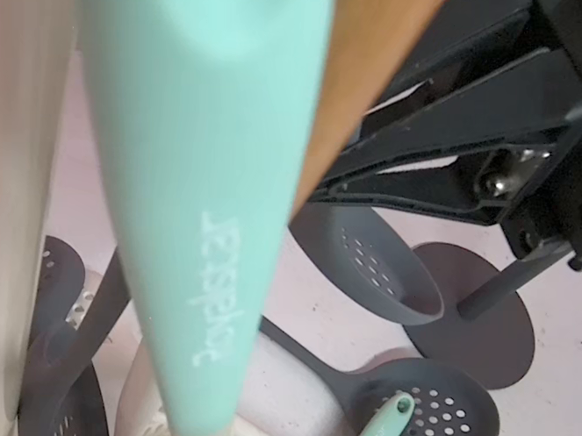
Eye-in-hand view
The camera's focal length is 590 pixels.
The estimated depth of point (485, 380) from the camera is 569 millimeters.
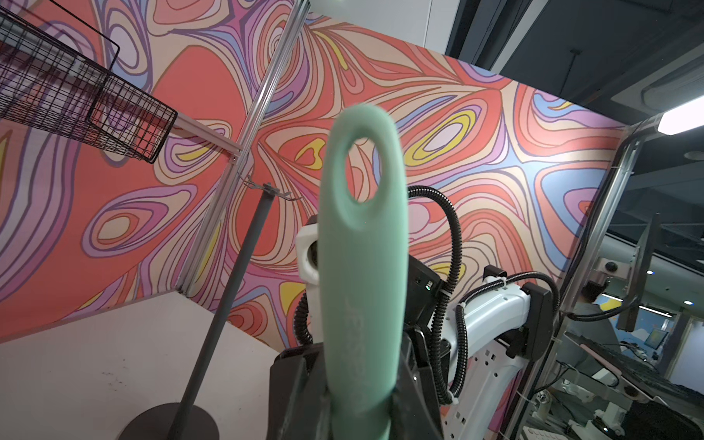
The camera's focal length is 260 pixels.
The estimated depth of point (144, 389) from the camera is 484 millimeters.
